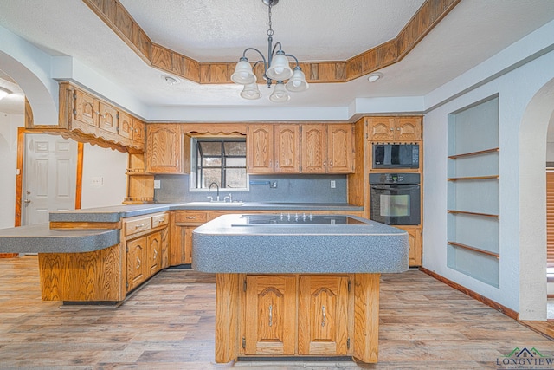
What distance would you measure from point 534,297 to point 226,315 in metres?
2.52

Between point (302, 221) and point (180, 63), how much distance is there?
2.06 m

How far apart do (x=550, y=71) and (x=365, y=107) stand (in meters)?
1.75

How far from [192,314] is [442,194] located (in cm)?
307

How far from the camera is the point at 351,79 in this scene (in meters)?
2.80

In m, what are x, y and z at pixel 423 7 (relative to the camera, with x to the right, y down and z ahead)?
(1.08, -1.31, 1.95)

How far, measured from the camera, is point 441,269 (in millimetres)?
3215

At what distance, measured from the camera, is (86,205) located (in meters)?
4.19

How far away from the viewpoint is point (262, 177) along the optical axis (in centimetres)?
414

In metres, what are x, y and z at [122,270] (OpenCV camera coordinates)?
(-1.46, 0.81, 2.49)

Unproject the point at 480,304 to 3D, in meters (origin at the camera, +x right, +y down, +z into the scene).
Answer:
(1.96, 1.15, 2.54)

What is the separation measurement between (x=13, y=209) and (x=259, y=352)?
4.93 meters

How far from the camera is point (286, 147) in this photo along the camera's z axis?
12.7 ft

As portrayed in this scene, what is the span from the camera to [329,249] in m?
1.31

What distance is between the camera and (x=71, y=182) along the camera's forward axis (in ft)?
14.0

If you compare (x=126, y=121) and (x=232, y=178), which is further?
(x=232, y=178)

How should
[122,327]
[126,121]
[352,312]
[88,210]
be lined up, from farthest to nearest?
[126,121] > [88,210] > [122,327] > [352,312]

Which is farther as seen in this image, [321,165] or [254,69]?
[321,165]

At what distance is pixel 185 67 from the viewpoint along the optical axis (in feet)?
9.01

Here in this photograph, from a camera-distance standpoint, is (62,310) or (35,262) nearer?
(62,310)

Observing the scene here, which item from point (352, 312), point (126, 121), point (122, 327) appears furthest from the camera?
point (126, 121)

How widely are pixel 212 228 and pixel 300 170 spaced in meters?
2.55

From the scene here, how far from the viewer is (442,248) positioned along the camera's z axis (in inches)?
126
